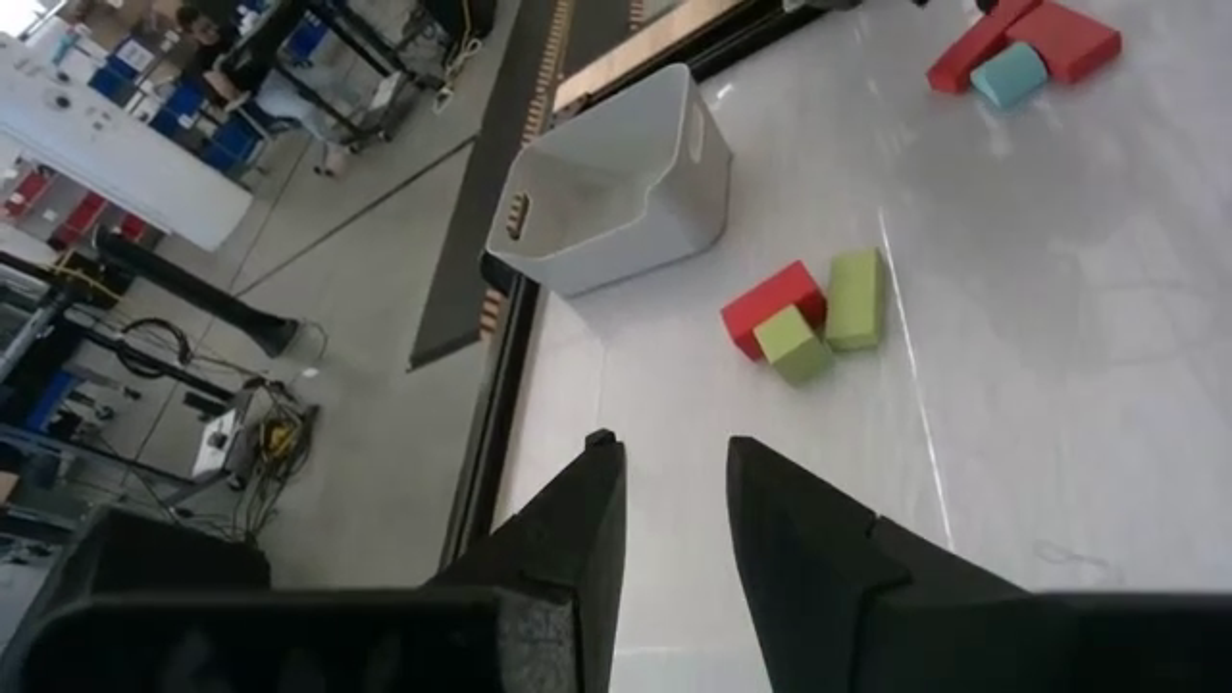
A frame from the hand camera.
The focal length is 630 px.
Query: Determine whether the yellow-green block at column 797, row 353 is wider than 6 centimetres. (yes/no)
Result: No
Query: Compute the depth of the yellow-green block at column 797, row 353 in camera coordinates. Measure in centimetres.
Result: 36.3 centimetres or so.
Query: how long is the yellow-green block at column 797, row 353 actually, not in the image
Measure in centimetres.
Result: Around 4.4 centimetres long.
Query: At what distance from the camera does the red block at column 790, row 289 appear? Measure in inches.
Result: That's 15.0 inches.
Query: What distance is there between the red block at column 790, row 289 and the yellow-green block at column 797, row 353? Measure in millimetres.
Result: They're about 43 millimetres apart.
